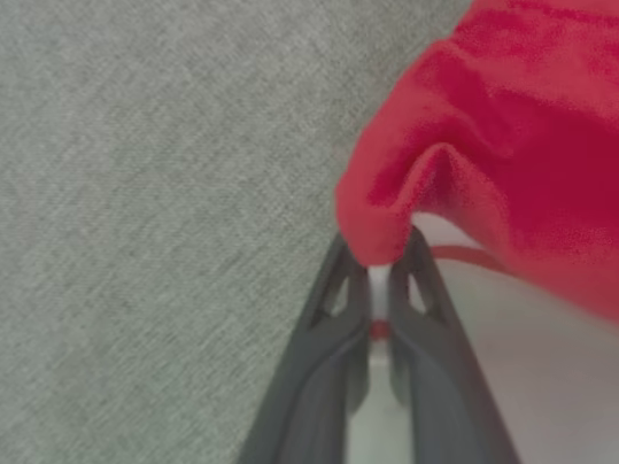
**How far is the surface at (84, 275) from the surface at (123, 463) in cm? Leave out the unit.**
4.8

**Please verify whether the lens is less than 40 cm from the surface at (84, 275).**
Yes

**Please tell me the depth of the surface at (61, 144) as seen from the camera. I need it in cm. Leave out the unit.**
16.3

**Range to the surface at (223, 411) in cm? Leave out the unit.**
13.9

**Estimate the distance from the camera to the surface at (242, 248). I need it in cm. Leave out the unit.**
14.0

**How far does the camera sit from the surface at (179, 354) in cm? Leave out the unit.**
14.4

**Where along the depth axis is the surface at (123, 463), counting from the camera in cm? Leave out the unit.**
14.8

